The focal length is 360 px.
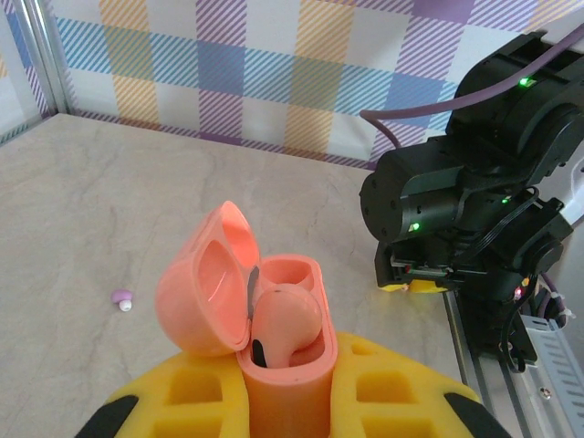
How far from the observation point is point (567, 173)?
0.331 m

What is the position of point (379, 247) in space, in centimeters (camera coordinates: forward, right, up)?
(40.9, 10.5, -3.1)

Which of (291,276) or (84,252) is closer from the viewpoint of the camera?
(291,276)

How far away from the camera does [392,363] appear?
0.070 meters

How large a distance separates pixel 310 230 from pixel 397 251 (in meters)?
0.173

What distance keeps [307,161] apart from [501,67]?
1.401 ft

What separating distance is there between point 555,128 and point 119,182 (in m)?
0.537

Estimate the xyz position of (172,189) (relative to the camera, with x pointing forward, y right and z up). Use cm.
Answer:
(55.2, -17.5, 4.8)

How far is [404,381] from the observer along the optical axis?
0.214 feet

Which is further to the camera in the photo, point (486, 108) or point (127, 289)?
point (127, 289)

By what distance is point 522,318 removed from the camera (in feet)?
1.417

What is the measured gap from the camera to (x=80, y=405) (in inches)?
11.88

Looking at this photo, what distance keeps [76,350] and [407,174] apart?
13.23 inches

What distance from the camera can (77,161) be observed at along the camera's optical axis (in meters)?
0.582

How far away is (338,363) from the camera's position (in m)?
0.070

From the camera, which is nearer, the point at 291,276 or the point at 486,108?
the point at 291,276

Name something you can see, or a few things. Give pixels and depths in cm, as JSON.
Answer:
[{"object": "case", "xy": [282, 365], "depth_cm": 7.1}, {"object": "purple earbud", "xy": [121, 298], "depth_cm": 37.5}]

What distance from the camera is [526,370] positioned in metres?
0.376
